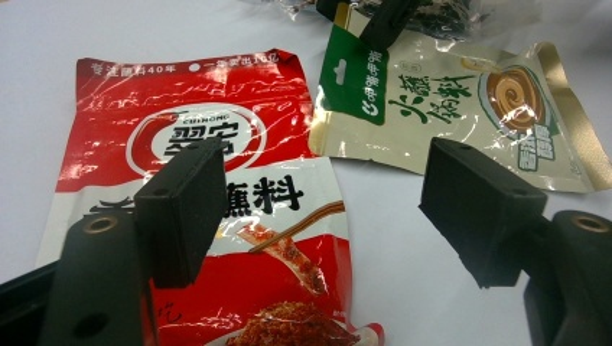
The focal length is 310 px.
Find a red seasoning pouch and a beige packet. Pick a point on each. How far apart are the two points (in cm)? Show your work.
Red seasoning pouch: pixel (266, 297), depth ≈ 12.8 cm
Beige packet: pixel (487, 97), depth ≈ 21.1 cm
Gap across the image ≈ 17.3 cm
Depth gap = 21.1 - 12.8 = 8.3 cm
Distance = √(gap across the image² + depth gap²) = √(17.3² + 8.3²) = 19.2 cm
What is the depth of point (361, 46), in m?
0.231
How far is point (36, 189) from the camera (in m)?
0.178
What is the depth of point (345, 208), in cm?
17.7
